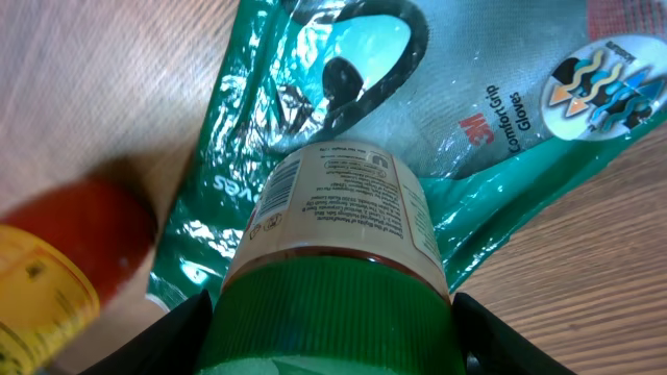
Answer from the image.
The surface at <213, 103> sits 13 cm from the camera.
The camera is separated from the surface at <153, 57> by 14 cm.
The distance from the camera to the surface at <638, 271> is 14 cm.
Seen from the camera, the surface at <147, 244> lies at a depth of 18 cm.
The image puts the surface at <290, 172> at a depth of 11 cm.
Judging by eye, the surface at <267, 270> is 7 cm from the camera.
